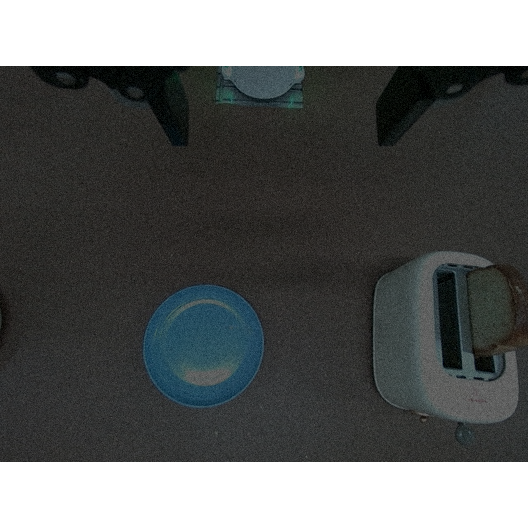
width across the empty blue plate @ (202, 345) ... 7.8 inches.
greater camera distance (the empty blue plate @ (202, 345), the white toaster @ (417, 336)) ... The empty blue plate.
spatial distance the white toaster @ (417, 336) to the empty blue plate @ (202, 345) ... 13.1 inches.
